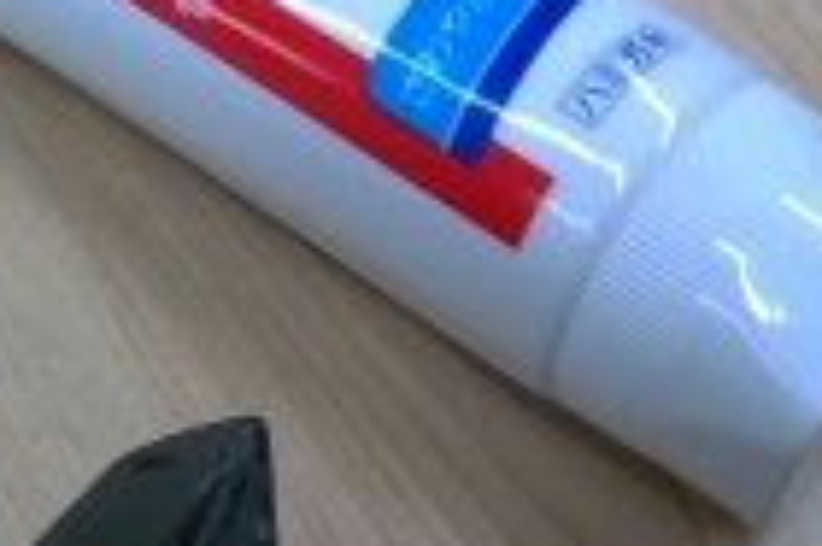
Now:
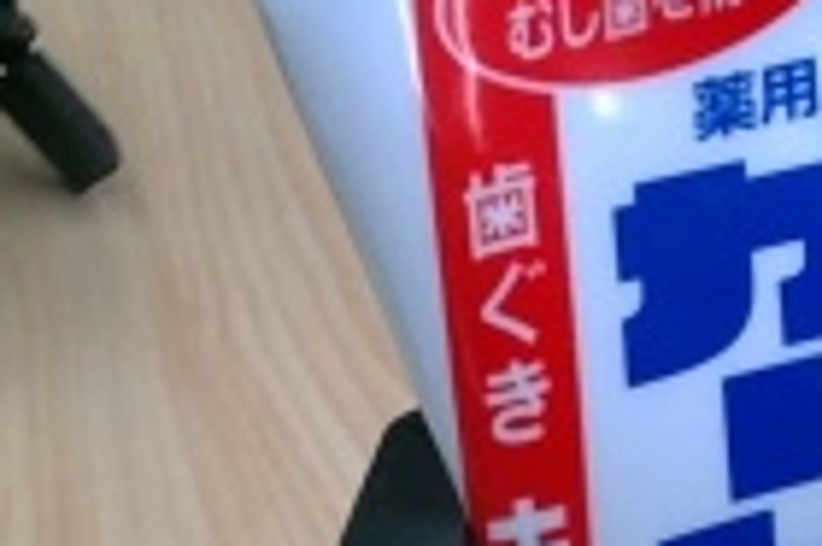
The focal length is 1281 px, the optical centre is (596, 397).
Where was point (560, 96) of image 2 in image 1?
moved
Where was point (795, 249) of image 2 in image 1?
moved
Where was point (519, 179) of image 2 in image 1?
moved
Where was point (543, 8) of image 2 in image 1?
moved
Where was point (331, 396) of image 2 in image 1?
out of view
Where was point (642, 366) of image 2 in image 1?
moved
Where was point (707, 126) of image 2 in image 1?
moved
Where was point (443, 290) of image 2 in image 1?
moved
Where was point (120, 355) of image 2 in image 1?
out of view
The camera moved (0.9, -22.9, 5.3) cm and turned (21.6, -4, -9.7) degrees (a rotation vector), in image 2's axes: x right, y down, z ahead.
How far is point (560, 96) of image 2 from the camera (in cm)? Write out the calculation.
In image 1: it moved, so can't triangulate
Depth by eye ~ 6.7 cm
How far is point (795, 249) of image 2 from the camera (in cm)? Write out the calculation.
In image 1: it moved, so can't triangulate
Depth by eye ~ 7.2 cm
